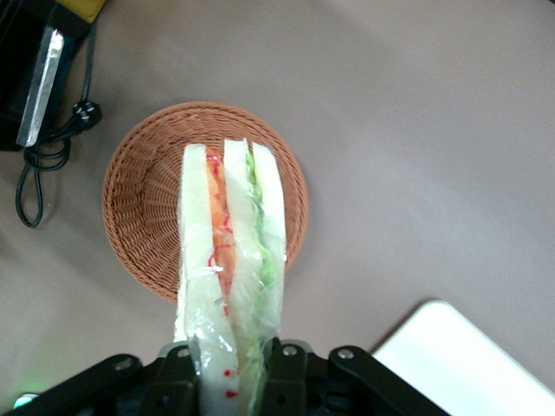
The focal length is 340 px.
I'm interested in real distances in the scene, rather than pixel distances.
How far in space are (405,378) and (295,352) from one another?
1.691ft

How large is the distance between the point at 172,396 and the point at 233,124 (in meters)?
0.421

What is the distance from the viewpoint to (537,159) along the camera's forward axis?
489 mm

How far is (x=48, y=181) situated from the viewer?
0.537 meters

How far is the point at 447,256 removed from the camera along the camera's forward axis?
1.688ft

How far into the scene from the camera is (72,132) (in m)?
0.508

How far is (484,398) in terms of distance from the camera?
0.537 metres

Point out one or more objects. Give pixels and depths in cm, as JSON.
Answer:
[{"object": "sandwich", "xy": [230, 260], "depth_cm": 11.9}, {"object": "tray", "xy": [469, 363], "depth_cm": 53.0}, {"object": "basket", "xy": [143, 209], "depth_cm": 51.8}]

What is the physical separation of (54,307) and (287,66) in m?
0.548

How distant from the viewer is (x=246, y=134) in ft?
1.564

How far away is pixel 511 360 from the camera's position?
1.729 feet

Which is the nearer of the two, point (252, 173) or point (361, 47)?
point (252, 173)

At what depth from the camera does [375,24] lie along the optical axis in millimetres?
478

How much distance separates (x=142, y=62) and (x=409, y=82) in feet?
1.302

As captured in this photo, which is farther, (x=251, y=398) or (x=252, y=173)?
(x=252, y=173)

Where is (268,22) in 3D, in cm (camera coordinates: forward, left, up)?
(48.6, 1.7, 27.7)

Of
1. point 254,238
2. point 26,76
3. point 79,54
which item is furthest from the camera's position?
point 79,54

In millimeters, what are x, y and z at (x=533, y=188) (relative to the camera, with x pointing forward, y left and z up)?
(495, -376, 35)
